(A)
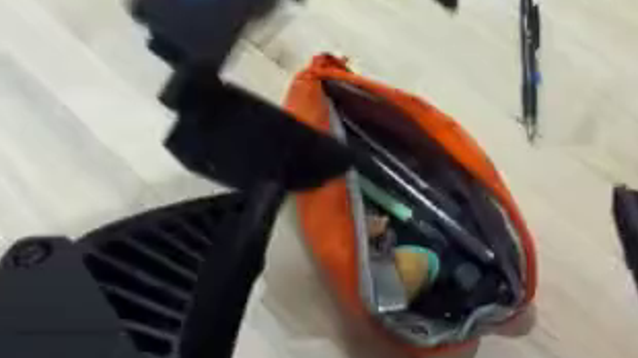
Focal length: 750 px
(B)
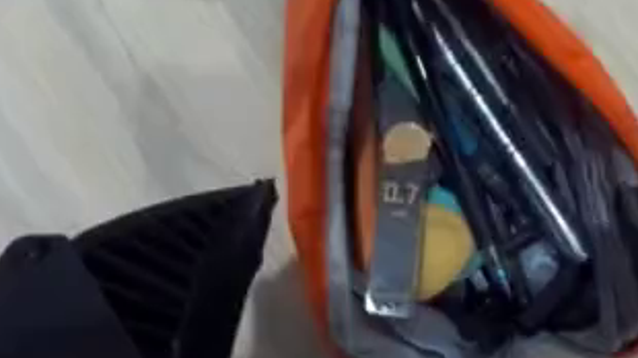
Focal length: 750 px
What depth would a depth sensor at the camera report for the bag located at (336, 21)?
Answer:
10.8 inches
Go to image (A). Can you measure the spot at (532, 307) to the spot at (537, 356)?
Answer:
1.3 inches
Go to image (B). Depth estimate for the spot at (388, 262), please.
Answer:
11.8 inches
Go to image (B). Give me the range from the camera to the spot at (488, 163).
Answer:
12.2 inches
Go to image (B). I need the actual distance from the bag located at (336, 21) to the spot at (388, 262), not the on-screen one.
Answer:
3.8 inches
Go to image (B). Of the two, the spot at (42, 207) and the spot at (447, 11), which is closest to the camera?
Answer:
the spot at (447, 11)
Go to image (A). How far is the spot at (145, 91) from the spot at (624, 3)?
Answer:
16.2 inches
